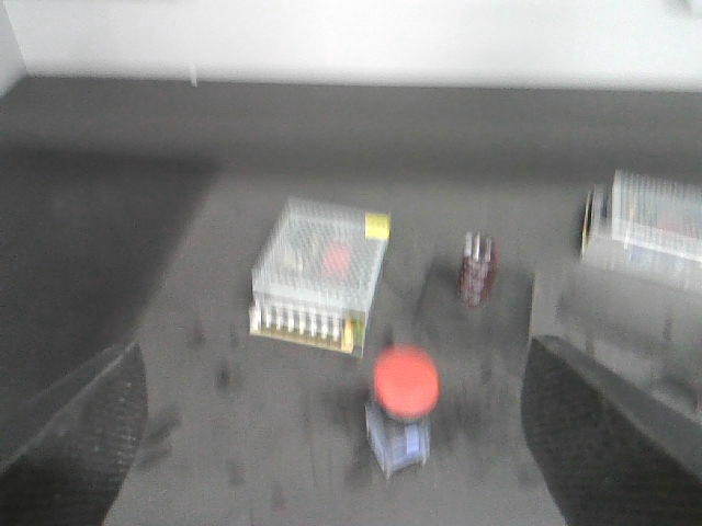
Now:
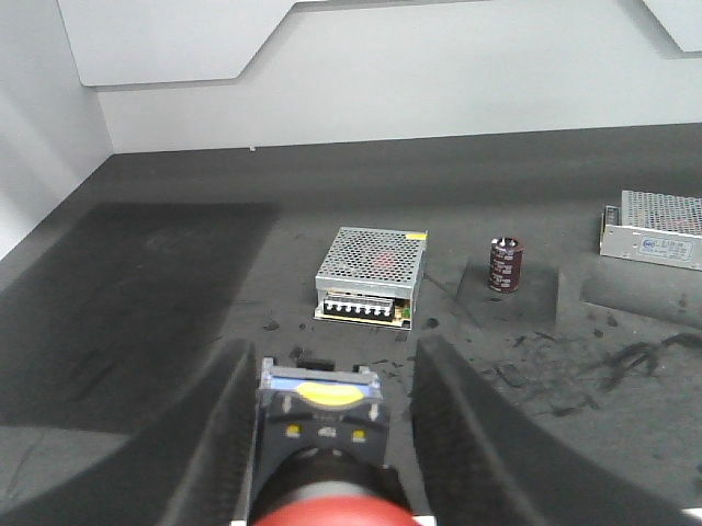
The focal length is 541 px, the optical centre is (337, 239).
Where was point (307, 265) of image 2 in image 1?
[246, 254]
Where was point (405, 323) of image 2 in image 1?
[356, 349]
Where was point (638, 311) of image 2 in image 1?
[619, 343]
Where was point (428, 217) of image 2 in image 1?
[394, 192]
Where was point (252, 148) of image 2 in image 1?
[194, 82]
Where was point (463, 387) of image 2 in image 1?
on the gripper
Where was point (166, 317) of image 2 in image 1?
[67, 319]
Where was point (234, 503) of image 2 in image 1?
on the gripper
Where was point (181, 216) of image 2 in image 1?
[100, 171]
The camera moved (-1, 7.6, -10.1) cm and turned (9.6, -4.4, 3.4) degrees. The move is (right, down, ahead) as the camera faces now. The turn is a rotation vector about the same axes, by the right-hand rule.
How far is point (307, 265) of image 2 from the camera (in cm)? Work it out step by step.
Match in image 1: (246, 254)
Lens distortion: small
With the camera's turn undone = (246, 254) rotated by (-9.6, 4.4, -3.4) degrees = (291, 350)
Disparity in y = 350 − 265 = 85 px
Pixels from centre = 350 − 239 = 111 px
Depth = (focal length × move down − pixels from centre × move ahead) / disparity = (541 × 7.6 − 111 × (-10.1)) / 85 = (4111.6 − (-1121.1)) / 85 = 5232.7 / 85 = 61.6 cm
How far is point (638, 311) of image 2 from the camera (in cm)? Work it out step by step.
Match in image 1: (619, 343)
Lens distortion: small
With the camera's turn undone = (619, 343) rotated by (-9.6, 4.4, -3.4) degrees = (698, 428)
Disparity in y = 428 − 311 = 117 px
Pixels from centre = 428 − 239 = 189 px
Depth = (focal length × move down − pixels from centre × move ahead) / disparity = (541 × 7.6 − 189 × (-10.1)) / 117 = (4111.6 − (-1908.9)) / 117 = 6020.5 / 117 = 51.5 cm
